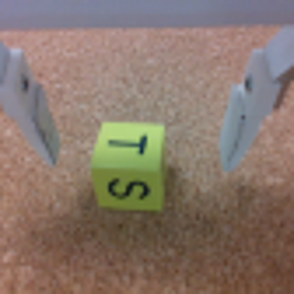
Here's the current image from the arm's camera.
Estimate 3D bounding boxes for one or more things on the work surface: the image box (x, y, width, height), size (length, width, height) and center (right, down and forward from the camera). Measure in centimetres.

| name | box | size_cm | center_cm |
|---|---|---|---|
| yellow letter cube | [91, 122, 77, 88] | [3.7, 3.4, 3.4] | [-0.8, 1.1, 20.1] |

